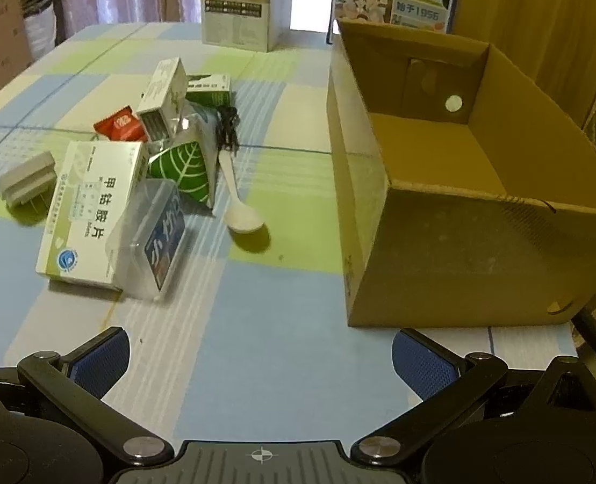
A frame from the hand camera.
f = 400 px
Operator: How far is pixel x=245, y=177 from me, looking through this camera (inches)? Just the number.
Robot: 15.8
Operator: Checking: how far is pixel x=342, y=302 from pixel x=222, y=286 (inches)? Just the number.
Robot: 3.6
Operator: For this image, is the camera closer to pixel x=342, y=302 or not, when compared with pixel x=321, y=37?
Robot: Yes.
Operator: How far into the scene is pixel x=184, y=111, counting from the camera (inches)? Just the number.
Robot: 15.5
